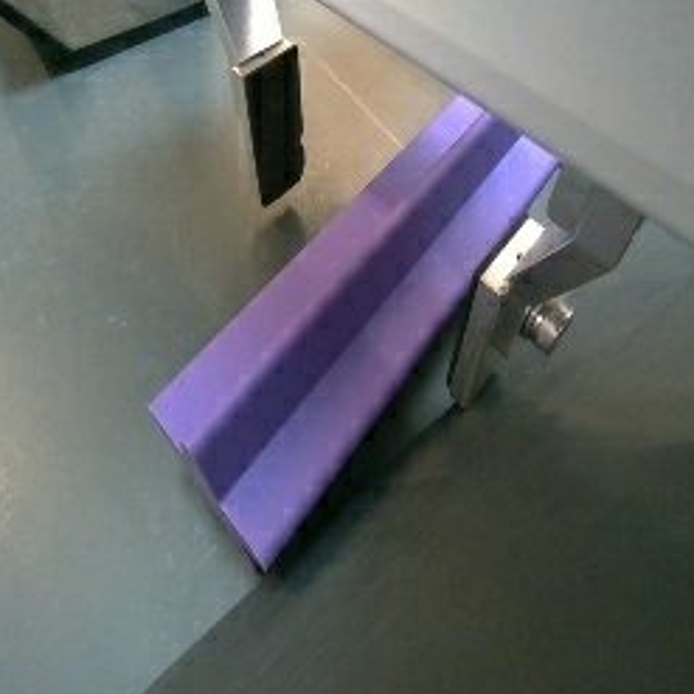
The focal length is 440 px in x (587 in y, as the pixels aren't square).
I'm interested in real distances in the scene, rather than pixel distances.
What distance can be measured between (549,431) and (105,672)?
11.7 centimetres

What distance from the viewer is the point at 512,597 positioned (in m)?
0.07

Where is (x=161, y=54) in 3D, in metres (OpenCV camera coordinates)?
(-0.092, -0.109, 0.217)

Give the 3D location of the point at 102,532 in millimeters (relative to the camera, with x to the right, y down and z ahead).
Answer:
(-68, 39, 121)

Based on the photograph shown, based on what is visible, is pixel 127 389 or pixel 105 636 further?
pixel 127 389

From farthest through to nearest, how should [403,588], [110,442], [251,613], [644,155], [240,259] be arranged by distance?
[240,259]
[110,442]
[251,613]
[403,588]
[644,155]

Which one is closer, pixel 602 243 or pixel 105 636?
pixel 602 243

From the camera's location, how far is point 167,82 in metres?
0.21

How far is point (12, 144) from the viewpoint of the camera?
0.602 ft

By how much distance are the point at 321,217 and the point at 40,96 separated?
0.457ft

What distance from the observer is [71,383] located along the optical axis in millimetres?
139

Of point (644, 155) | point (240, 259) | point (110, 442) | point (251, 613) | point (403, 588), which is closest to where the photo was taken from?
point (644, 155)

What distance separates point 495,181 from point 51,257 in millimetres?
161

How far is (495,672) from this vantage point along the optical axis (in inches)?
2.46

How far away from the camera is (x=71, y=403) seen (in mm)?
136

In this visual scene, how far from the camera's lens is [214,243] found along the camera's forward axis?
0.550ft

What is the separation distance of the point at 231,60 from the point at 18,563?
128mm

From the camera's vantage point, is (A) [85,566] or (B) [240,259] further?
(B) [240,259]

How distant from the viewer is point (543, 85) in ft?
0.22

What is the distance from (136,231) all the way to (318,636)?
135 mm

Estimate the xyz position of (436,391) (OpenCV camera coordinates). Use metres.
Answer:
(0.030, 0.011, 0.145)

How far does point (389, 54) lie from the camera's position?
229 millimetres

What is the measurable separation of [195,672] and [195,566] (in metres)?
0.02
